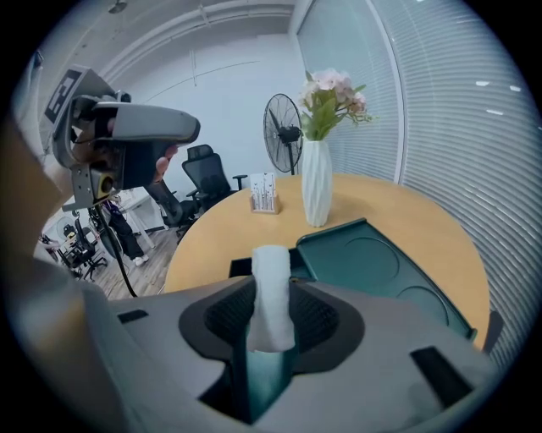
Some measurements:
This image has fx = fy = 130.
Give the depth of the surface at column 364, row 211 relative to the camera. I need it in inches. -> 14.3
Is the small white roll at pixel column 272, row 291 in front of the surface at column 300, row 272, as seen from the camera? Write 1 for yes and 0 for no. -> 1
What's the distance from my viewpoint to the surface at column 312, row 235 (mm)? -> 196
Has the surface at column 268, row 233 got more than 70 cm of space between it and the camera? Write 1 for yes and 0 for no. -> 0
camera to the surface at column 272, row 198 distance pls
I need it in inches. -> 16.9
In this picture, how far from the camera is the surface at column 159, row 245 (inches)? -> 68.3
